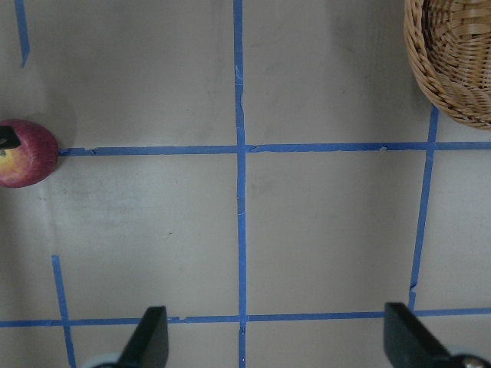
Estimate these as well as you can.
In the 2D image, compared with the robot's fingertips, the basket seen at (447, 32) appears higher.
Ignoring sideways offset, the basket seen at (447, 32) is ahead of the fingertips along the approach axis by 0.26 m.
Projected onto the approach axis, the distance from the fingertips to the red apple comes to 0.22 m.
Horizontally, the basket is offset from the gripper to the right.
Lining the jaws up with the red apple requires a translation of 0.24 m to the left and 0.05 m up.
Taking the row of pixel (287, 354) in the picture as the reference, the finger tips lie above it.
